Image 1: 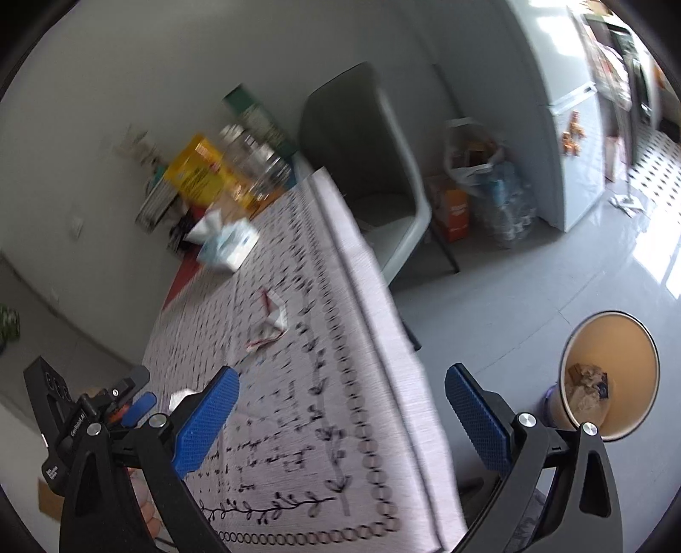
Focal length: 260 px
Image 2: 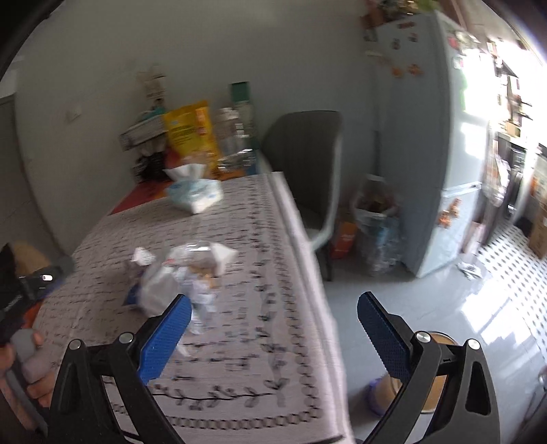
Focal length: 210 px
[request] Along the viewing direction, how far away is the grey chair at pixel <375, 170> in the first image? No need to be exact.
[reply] 826 mm
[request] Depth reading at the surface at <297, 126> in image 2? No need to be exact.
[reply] 901 mm
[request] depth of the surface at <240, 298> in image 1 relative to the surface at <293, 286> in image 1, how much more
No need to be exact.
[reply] 69 mm
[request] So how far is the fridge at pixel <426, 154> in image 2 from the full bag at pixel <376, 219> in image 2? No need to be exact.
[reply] 430 mm
